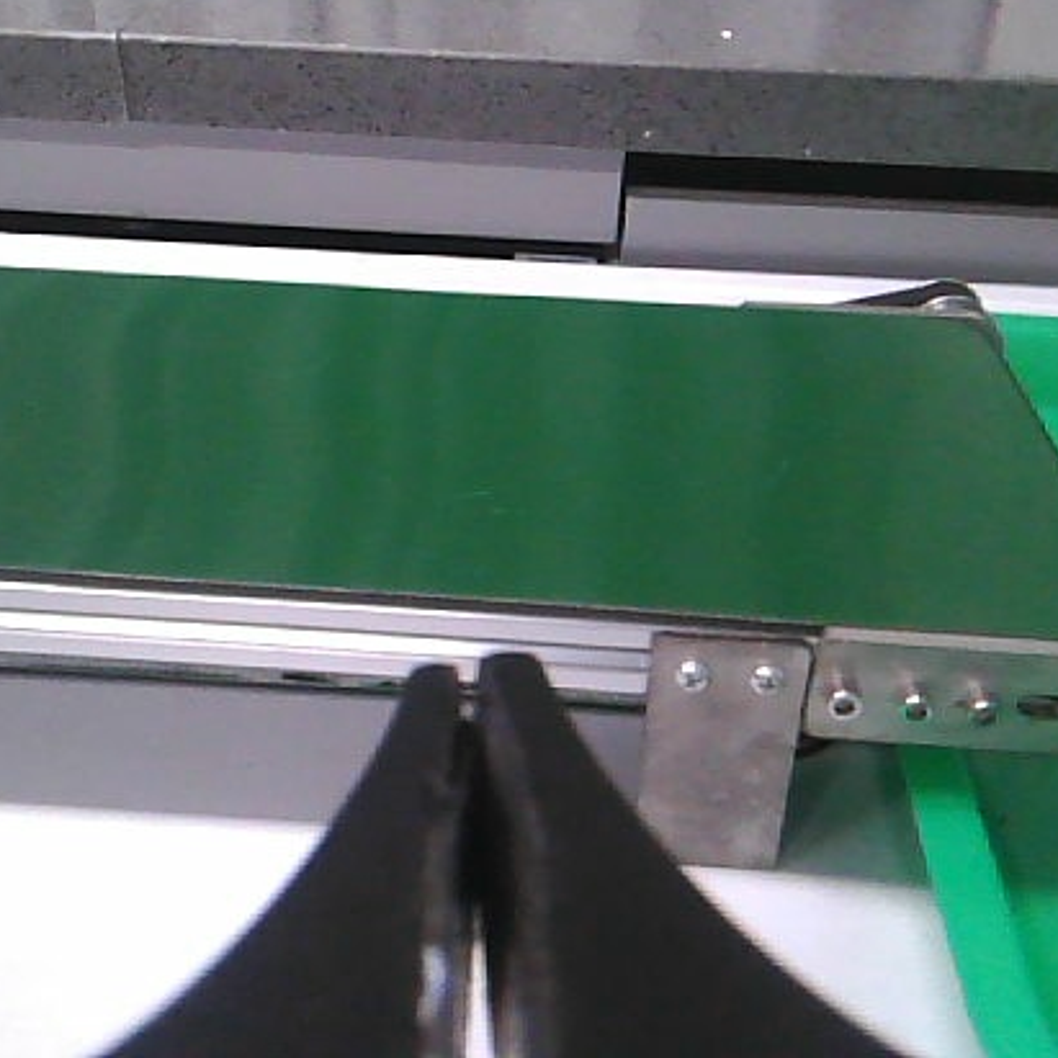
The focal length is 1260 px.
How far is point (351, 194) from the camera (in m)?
0.58
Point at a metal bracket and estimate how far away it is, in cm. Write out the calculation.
Location: (722, 696)
Edge pixels: (645, 741), (794, 754)
Size in the image = sqrt((794 - 645)^2 + (754 - 741)^2) = 150 px
Real size: about 3.3 cm
Depth = focal length * real size / size in the image = 1260 * 3.3 / 150 = 27.7 cm
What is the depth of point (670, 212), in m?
0.58
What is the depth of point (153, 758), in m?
0.33
